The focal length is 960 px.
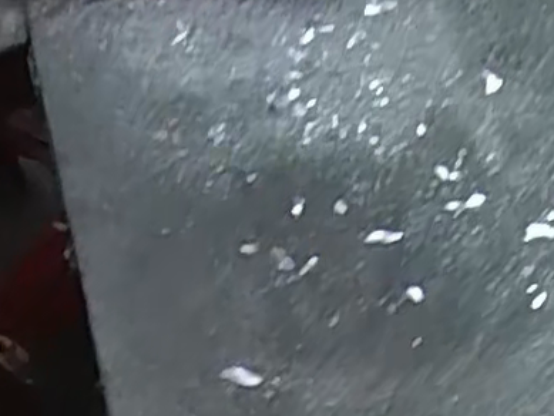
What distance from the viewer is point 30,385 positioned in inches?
42.43

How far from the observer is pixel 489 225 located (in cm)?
35.6

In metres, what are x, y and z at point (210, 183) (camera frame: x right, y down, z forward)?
(-0.027, -0.010, 0.391)

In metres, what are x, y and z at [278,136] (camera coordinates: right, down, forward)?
(0.001, -0.030, 0.402)

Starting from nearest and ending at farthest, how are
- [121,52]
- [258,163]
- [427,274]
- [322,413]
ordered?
[322,413]
[427,274]
[258,163]
[121,52]

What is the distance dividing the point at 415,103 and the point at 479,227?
0.07 meters

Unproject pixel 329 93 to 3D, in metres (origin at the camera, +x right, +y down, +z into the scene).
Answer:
(0.023, -0.049, 0.416)

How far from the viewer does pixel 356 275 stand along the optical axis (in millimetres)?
352

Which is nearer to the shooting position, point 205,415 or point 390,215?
point 205,415

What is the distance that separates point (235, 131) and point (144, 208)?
0.05m

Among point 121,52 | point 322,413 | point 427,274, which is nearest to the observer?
point 322,413

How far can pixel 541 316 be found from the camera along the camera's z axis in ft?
1.07

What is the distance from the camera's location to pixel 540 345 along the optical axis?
318mm

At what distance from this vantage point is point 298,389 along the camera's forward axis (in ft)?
1.06

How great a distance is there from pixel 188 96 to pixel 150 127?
0.92 inches

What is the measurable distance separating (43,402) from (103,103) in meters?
0.74

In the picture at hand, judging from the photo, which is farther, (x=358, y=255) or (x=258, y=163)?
(x=258, y=163)

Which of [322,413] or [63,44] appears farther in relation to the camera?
[63,44]

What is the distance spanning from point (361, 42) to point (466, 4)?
2.07 inches

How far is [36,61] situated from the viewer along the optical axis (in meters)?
0.46

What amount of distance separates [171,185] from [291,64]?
0.09 meters

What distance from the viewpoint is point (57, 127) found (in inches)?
16.80

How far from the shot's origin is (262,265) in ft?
1.19
